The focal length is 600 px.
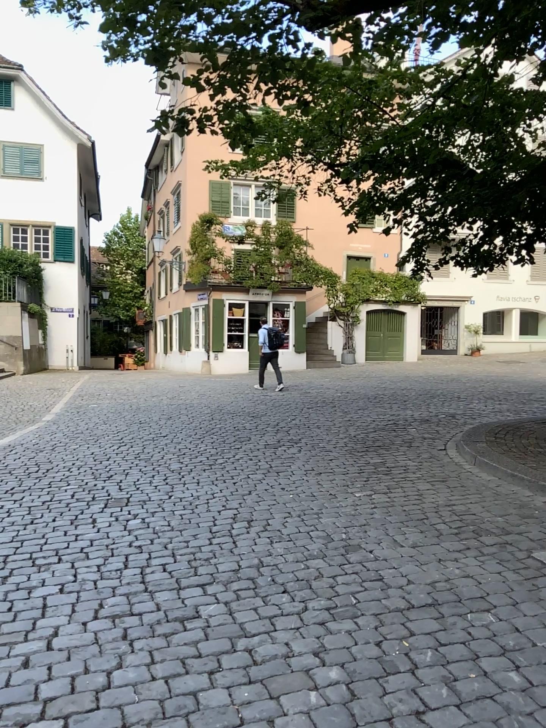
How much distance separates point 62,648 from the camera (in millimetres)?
2701

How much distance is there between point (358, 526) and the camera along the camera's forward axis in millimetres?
4250

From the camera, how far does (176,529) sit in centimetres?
425

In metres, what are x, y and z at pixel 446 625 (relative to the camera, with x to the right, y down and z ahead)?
(0.82, 1.25, 2.87)

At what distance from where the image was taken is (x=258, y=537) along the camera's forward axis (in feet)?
13.4

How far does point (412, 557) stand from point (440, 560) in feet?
0.55

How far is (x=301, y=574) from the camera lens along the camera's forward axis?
11.4 feet

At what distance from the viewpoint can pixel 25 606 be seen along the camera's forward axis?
123 inches

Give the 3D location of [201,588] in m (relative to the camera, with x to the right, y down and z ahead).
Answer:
(-0.39, 1.24, 3.30)

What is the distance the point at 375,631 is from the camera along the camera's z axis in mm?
2812

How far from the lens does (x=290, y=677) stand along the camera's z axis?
8.07 feet

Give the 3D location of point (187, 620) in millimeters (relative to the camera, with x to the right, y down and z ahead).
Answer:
(-422, 1260, 2947)

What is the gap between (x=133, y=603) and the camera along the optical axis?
3.13m

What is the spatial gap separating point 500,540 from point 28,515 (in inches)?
133
